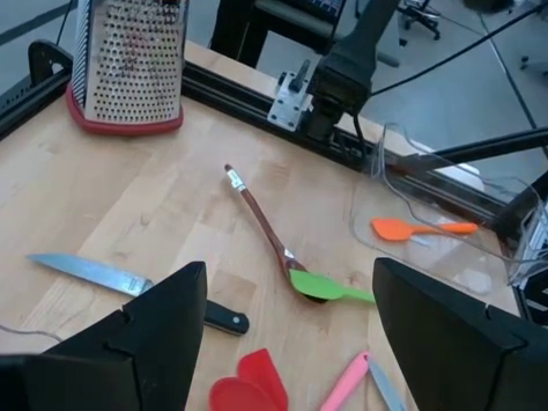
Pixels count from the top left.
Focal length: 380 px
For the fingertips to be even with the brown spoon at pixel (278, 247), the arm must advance 12 in.
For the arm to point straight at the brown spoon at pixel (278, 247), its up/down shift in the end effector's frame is 6 in down.
